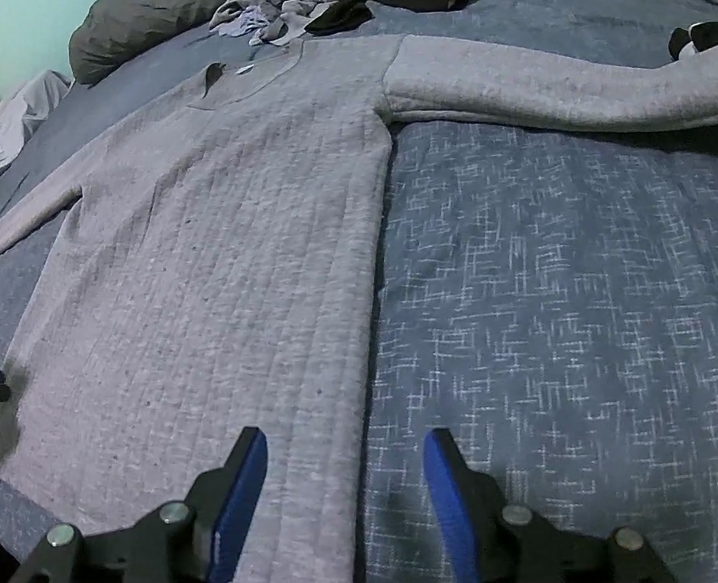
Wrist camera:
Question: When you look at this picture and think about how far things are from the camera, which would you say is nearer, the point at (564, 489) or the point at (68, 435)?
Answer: the point at (564, 489)

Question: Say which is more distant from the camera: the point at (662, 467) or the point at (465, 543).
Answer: the point at (662, 467)

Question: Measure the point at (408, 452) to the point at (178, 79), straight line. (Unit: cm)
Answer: roughly 76.3 centimeters

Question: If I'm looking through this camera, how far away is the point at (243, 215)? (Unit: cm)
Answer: roughly 31.5 centimeters

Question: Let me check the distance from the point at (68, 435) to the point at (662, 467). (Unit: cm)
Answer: roughly 40.4 centimeters

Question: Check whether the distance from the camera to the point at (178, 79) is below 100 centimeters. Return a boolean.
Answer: true

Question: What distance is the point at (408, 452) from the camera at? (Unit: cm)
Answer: roughly 18.3 centimeters

